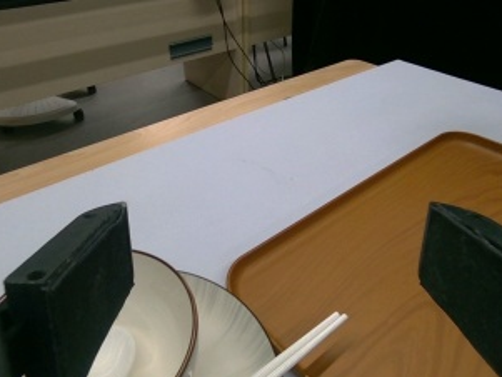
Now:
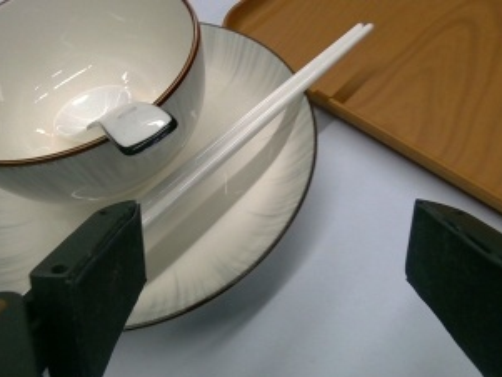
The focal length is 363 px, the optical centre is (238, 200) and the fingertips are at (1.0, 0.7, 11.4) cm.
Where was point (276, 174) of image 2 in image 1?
out of view
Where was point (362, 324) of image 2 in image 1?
out of view
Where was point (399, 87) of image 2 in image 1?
[370, 367]
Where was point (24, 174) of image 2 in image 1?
out of view
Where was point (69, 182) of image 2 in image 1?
out of view
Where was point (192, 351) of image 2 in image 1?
out of view
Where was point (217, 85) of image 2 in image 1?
[210, 339]
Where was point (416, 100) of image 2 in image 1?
out of view
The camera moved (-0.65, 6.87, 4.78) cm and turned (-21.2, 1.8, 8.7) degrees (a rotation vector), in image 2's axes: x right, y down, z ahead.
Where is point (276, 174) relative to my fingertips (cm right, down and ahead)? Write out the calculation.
In image 1: out of view, so can't triangulate
Depth by eye ≈ 17.8 cm
Right of the camera = (x − centre x) × depth / focal length = (276 − 238) × 17.8 / 363 = 1.9 cm
Down from the camera = (y − centre y) × depth / focal length = (174 − 200) × 17.8 / 363 = -1.3 cm
Offset = (right, down, depth) − fingertips = (1.9, -1.3, 17.8) − (1.0, 0.7, 11.4) = (0.9, -2.0, 6.4) cm
Would the fingertips close on that exact spot? no
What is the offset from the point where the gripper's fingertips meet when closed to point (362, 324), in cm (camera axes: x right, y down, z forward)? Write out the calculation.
In image 1: out of view, so can't triangulate
Depth by eye ≈ 15.2 cm
Right of the camera = (x − centre x) × depth / focal length = (362 − 238) × 15.2 / 363 = 5.2 cm
Down from the camera = (y − centre y) × depth / focal length = (324 − 200) × 15.2 / 363 = 5.2 cm
Offset = (right, down, depth) − fingertips = (5.2, 5.2, 15.2) − (1.0, 0.7, 11.4) = (4.2, 4.5, 3.8) cm
Would the fingertips close on that exact spot? no
